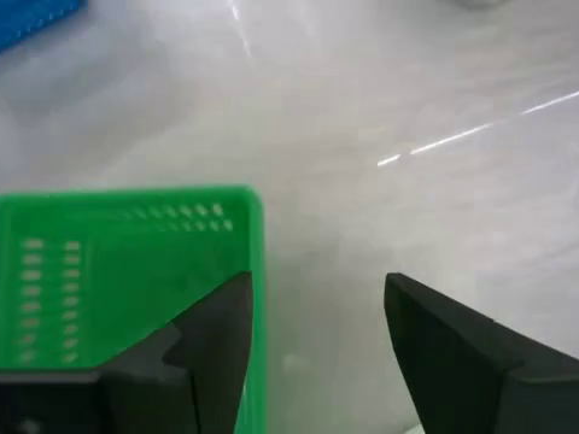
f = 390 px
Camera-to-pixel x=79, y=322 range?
Roughly 20.2cm.
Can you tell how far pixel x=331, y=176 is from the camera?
Roughly 22.0cm.
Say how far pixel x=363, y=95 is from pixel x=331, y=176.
Roughly 5.1cm.
